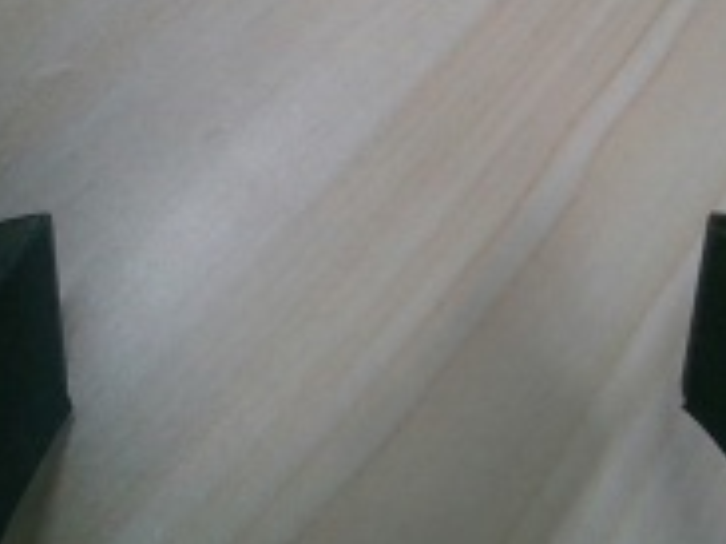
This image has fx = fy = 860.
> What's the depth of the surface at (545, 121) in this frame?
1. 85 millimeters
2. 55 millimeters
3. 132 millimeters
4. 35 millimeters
3
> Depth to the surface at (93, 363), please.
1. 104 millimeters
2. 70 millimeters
1
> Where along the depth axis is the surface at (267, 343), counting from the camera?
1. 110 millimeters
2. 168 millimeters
1
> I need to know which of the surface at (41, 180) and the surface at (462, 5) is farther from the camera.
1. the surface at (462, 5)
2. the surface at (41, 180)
1
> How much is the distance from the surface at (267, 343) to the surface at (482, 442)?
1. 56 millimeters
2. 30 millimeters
2
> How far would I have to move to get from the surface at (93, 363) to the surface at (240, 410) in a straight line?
19 millimeters
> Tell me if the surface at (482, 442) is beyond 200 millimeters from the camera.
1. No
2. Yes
1
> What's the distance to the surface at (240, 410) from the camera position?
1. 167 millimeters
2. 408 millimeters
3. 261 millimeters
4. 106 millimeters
4
